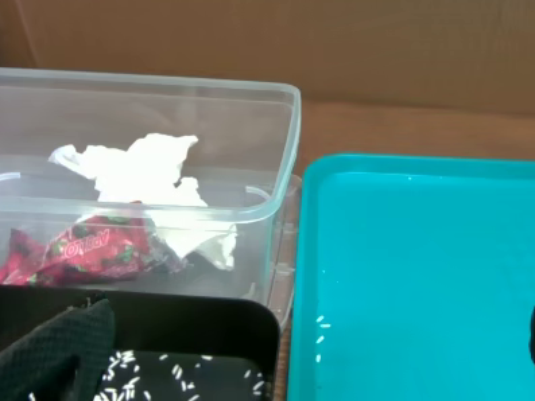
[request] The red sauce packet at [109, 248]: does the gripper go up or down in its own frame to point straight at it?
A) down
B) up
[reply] A
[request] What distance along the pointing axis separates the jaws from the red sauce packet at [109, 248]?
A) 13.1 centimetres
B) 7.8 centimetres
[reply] A
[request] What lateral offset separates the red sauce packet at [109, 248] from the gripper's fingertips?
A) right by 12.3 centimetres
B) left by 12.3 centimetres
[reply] B
